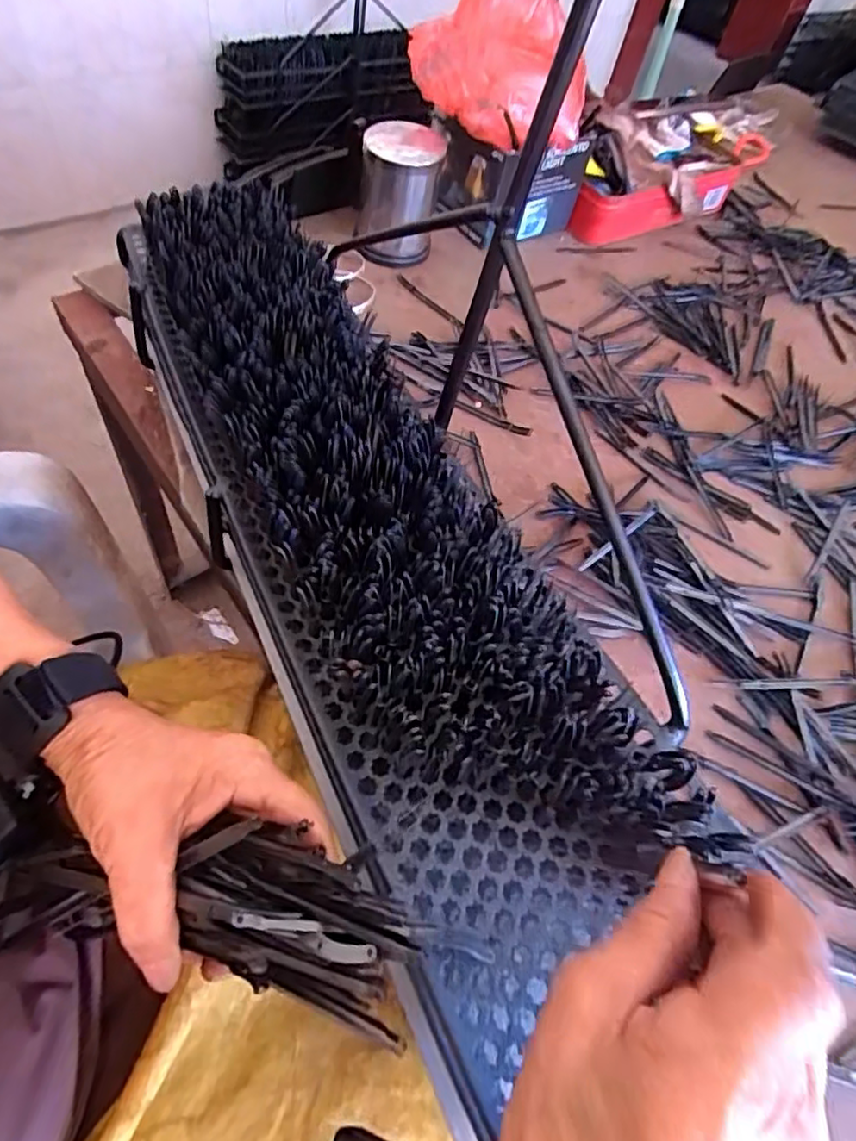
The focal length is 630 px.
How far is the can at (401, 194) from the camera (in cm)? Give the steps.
Endpoints: (407, 122), (392, 267)
Real size ≈ 15.2 cm
Size in the image = √((407 - 392)² + (267 - 122)²) = 146 px
Depth = focal length × real size / size in the image = 630 × 15.2 / 146 = 65.6 cm
